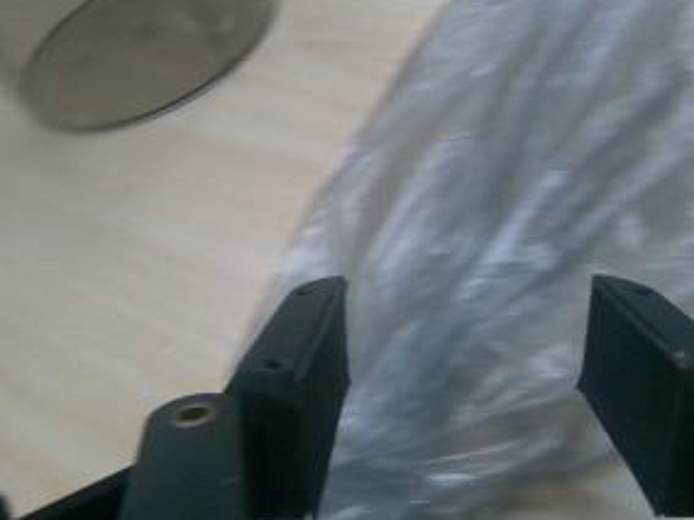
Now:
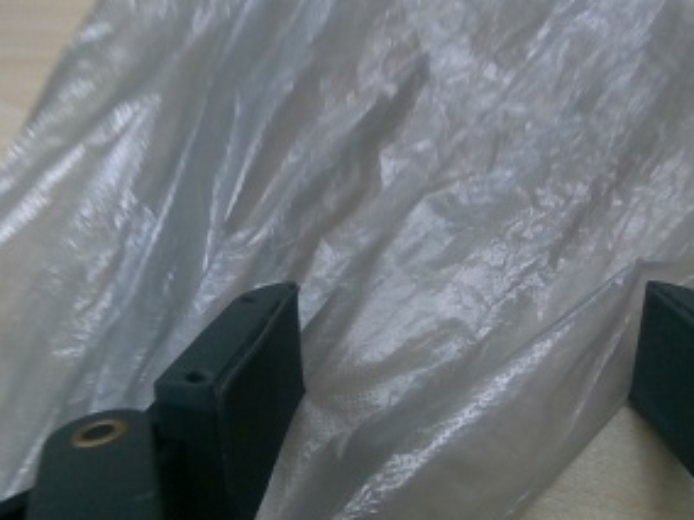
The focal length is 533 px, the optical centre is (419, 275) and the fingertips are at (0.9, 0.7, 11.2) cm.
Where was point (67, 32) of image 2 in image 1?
[411, 29]
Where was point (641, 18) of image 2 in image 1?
out of view
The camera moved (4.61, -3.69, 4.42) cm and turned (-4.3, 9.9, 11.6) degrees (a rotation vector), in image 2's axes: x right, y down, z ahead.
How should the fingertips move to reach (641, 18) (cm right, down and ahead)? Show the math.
In image 1: out of view, so can't triangulate
Depth ≈ 12.6 cm
Right of the camera = (x - centre x) · depth / focal length = (641 - 419) · 12.6 / 533 = 5.2 cm
Down from the camera = (y - centre y) · depth / focal length = (18 - 275) · 12.6 / 533 = -6.1 cm
From the fingertips = (right, down, depth) - fingertips = (5.2, -6.1, 12.6) - (0.9, 0.7, 11.2) = (4.3, -6.8, 1.4) cm
Between the fingers? no
